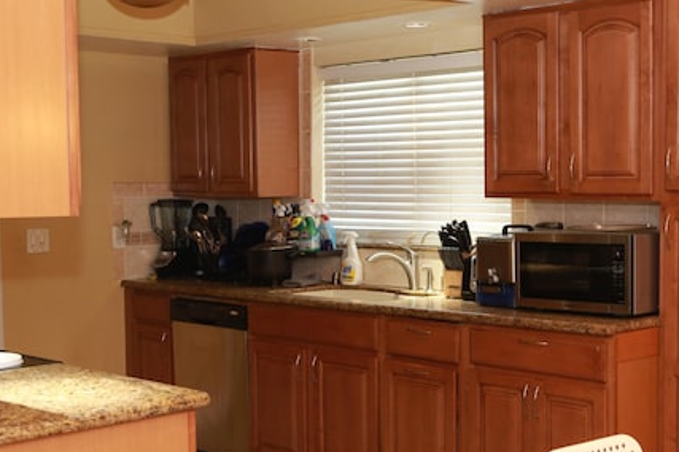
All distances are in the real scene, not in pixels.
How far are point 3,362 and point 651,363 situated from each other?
2.39 metres

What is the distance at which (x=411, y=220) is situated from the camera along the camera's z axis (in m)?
5.84

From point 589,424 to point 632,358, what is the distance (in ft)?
0.97

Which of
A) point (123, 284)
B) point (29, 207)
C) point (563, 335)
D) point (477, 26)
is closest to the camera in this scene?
point (29, 207)

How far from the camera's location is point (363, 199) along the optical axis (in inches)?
240

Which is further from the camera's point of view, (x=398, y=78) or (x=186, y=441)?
(x=398, y=78)

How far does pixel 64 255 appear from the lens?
243 inches

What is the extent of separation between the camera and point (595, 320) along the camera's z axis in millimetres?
4399

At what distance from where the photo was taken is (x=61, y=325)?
244 inches

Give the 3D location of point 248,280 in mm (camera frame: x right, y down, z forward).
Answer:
(-474, 287, 6062)

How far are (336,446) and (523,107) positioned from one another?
177cm

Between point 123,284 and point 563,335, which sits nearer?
point 563,335

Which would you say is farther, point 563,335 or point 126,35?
point 126,35

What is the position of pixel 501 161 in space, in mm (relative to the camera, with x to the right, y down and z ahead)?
(689, -273, 4917)

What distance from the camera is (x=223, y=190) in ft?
20.7

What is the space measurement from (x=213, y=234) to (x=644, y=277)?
109 inches

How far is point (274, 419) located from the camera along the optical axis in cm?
562

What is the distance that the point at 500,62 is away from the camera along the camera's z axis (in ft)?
16.0

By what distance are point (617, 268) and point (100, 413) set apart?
2.29 meters

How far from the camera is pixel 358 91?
6087mm

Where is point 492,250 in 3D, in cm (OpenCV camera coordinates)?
(64, 10, 486)

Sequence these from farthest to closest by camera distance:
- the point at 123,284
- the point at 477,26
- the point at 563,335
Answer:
the point at 123,284 > the point at 477,26 > the point at 563,335

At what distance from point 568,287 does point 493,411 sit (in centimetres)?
58
